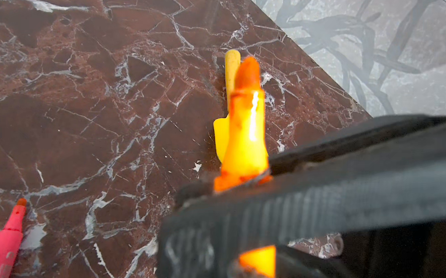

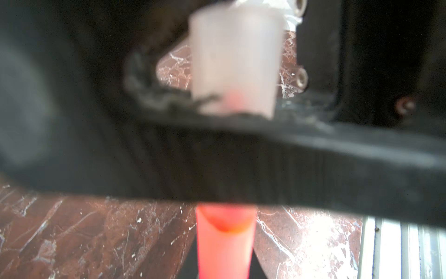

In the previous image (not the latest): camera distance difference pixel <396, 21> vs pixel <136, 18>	0.095 m
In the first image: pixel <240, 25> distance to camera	0.497 m
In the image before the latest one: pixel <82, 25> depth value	0.331 m
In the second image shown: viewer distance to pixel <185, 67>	0.435 m
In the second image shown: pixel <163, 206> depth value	0.250 m
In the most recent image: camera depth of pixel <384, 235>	0.214 m
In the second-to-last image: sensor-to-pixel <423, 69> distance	0.474 m
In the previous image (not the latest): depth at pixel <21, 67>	0.261 m
